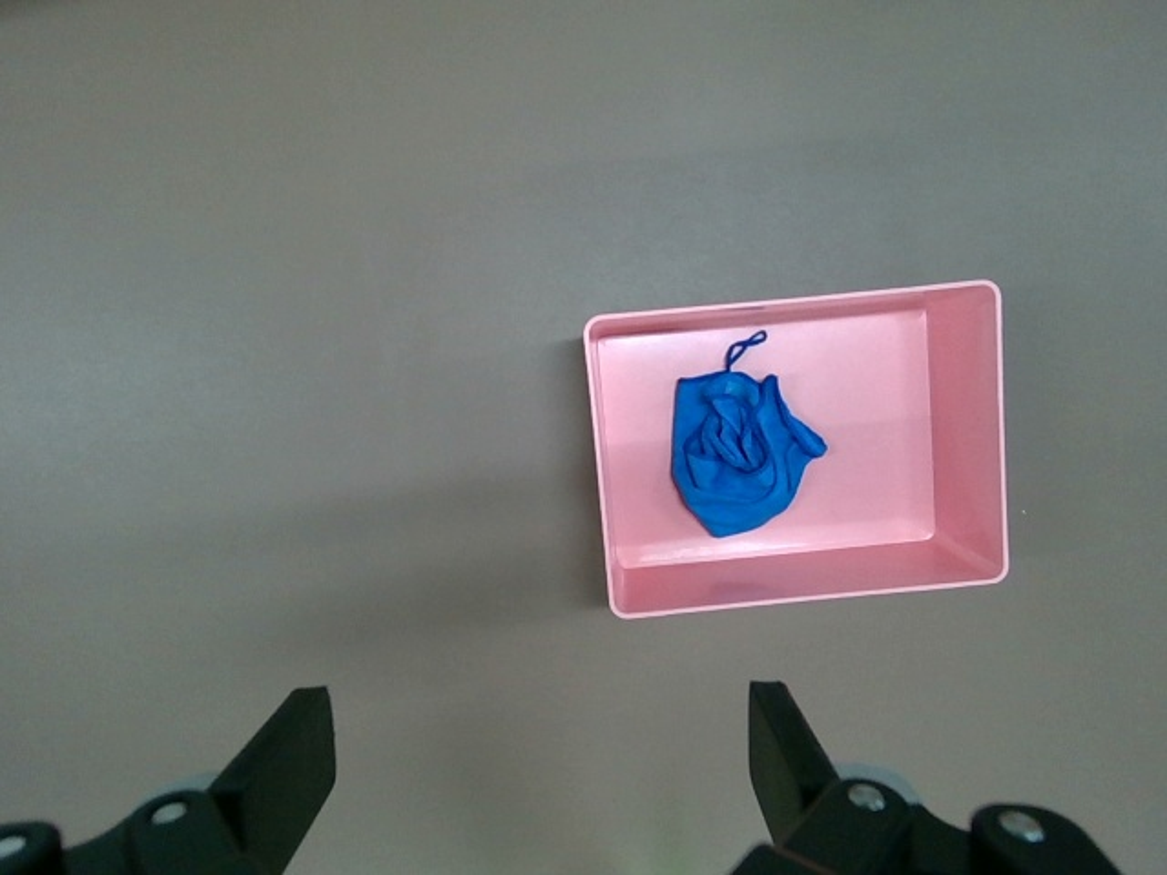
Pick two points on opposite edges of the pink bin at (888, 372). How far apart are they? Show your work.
Real size ~ 33.3 cm
Edge pixels: (598, 468), (1001, 431)
Size in the image = sqrt((1001 - 598)**2 + (468 - 431)**2) = 405 px
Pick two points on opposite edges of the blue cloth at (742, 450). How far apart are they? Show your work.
Real size ~ 13.9 cm
Edge pixels: (702, 376), (777, 513)
Size in the image = sqrt((777 - 702)**2 + (513 - 376)**2) = 156 px
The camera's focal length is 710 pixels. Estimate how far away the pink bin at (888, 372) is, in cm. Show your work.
Distance = focal length * real size / size in the image = 710 * 33.3 / 405 = 58.4 cm
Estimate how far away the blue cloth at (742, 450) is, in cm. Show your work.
Distance = focal length * real size / size in the image = 710 * 13.9 / 156 = 63.3 cm
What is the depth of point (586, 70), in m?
0.611
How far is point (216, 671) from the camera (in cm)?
67.6
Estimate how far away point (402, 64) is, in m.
0.611
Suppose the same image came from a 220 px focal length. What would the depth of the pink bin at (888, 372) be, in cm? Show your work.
Distance = focal length * real size / size in the image = 220 * 33.3 / 405 = 18.1 cm
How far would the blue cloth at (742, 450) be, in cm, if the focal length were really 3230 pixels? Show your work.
Distance = focal length * real size / size in the image = 3230 * 13.9 / 156 = 287.8 cm
